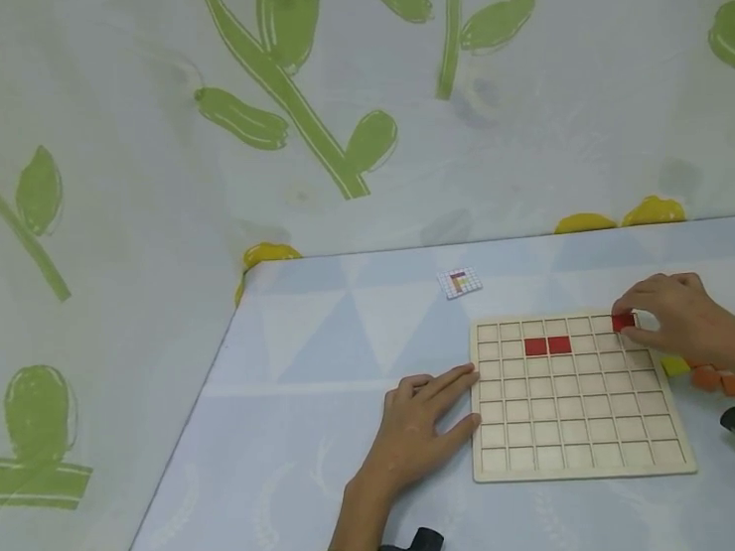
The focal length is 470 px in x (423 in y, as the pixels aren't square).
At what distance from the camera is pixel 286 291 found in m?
0.765

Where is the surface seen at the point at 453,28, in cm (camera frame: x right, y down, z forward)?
(9.4, -30.1, 50.3)

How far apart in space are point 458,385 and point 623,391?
18.7 cm

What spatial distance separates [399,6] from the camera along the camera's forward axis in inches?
19.62

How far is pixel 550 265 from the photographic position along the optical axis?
641 millimetres

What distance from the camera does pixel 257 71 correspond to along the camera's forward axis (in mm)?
579

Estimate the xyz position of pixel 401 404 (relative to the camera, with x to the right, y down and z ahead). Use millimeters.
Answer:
(38, 159, 517)

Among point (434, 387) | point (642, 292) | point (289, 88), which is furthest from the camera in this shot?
point (289, 88)

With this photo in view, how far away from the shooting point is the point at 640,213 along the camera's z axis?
627 millimetres

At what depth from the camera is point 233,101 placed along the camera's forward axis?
2.008ft

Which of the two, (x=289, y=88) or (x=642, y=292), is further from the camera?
(x=289, y=88)

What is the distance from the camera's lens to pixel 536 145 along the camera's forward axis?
0.583 m

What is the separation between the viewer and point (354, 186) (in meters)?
0.684

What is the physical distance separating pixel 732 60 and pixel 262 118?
56.3 cm

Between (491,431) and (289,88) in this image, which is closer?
(491,431)

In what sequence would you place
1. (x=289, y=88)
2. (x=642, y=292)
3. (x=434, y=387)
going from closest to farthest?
(x=642, y=292)
(x=434, y=387)
(x=289, y=88)

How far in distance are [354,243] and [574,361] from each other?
39.9 centimetres

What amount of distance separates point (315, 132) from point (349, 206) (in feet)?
0.431

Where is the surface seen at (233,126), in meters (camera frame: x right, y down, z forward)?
(-0.167, -0.212, 0.639)

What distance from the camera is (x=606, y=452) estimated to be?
1.455 ft

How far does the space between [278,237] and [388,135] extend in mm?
272

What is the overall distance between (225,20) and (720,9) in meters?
0.524

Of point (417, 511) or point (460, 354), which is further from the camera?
point (460, 354)
